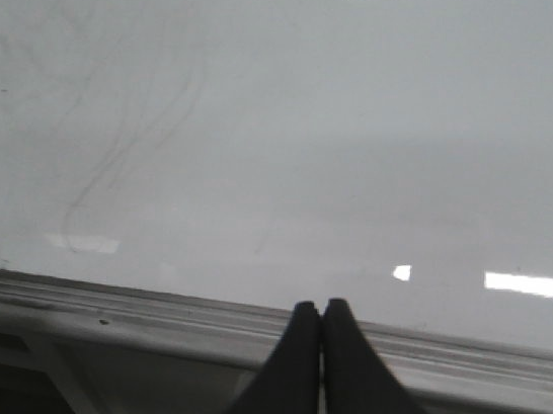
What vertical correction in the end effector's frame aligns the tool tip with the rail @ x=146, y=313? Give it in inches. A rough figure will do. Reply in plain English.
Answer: For the arm to point straight at the rail @ x=146, y=313, its up/down shift in the end effector's frame is 1 in down.
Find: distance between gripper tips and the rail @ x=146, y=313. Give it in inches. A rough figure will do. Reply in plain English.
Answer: Measured from the fingertips, the rail @ x=146, y=313 is 3 in away.
